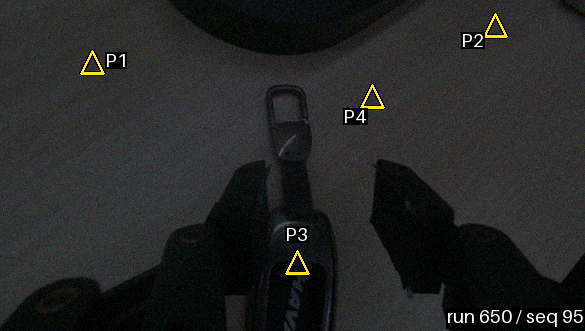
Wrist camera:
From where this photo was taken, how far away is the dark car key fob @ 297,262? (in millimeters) 131
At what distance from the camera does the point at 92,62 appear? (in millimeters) 146
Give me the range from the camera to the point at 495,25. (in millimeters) 205
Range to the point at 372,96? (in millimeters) 176
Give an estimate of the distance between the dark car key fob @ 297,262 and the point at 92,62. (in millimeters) 138
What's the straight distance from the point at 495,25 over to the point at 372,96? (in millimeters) 113
